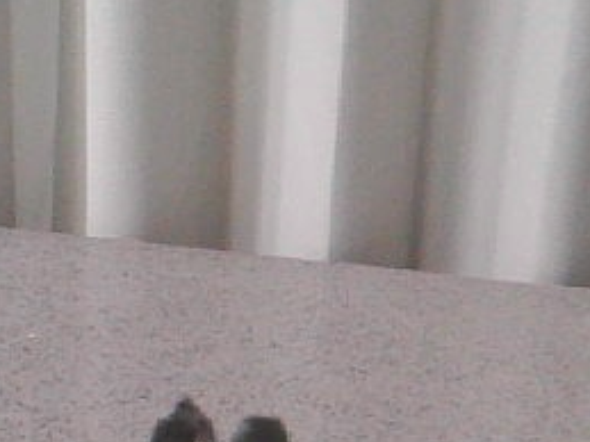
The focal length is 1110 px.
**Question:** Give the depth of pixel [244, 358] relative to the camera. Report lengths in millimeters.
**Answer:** 544 millimeters

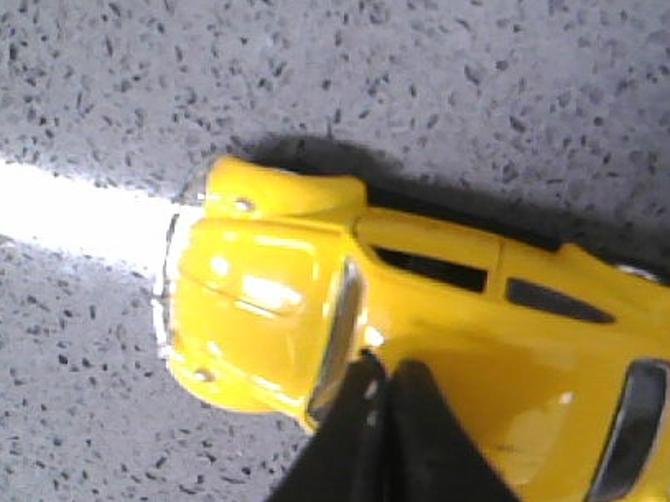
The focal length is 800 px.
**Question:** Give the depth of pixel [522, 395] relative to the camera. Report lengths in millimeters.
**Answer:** 124 millimeters

